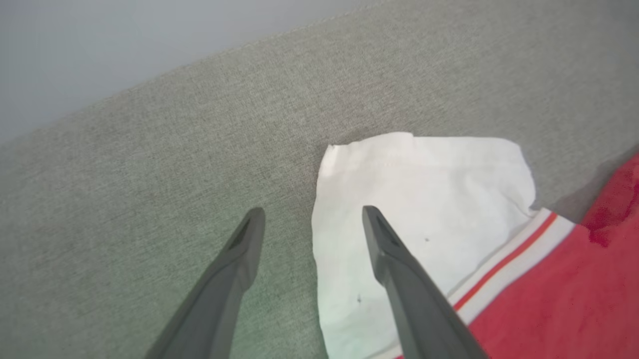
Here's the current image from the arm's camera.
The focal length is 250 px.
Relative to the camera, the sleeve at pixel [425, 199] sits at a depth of 0.173 m.
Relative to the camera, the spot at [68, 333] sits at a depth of 0.138 m.
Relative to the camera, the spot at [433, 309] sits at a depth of 0.062 m.
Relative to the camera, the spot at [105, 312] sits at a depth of 0.142 m.
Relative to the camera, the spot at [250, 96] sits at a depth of 0.191 m.
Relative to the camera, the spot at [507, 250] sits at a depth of 0.166 m.
